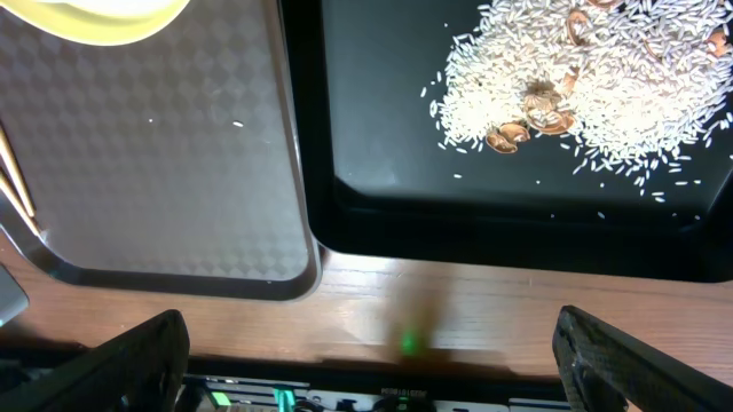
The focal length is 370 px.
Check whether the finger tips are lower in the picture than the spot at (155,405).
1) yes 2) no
2)
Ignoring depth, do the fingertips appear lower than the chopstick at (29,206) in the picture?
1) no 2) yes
2)
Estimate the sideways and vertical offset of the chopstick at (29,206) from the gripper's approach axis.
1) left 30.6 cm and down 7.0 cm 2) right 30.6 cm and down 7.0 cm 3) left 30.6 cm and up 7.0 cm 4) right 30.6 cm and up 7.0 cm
1)
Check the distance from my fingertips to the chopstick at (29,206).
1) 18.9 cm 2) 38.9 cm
2)
